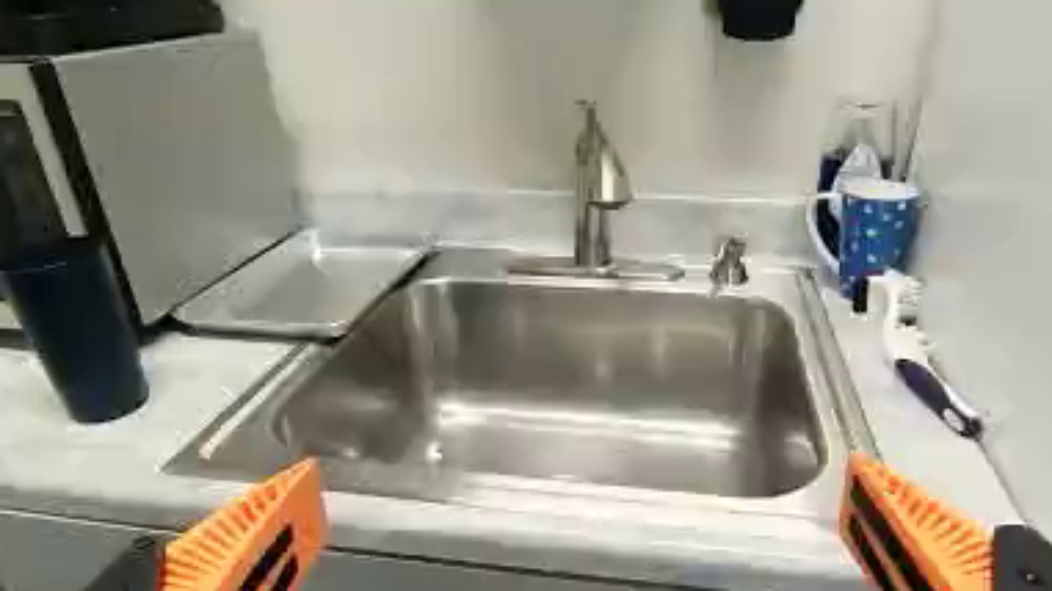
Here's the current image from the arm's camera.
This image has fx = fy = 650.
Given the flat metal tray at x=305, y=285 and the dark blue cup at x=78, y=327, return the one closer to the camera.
It looks like the dark blue cup is nearer.

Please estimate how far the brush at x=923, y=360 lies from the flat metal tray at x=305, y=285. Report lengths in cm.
About 78.8 cm.

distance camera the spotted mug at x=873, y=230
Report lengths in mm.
Around 785 mm.

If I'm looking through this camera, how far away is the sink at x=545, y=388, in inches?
Maybe 37.6 in.

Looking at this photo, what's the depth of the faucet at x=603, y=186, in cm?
The faucet at x=603, y=186 sits about 70.7 cm away.

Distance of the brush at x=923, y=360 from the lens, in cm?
The depth is 68.8 cm.

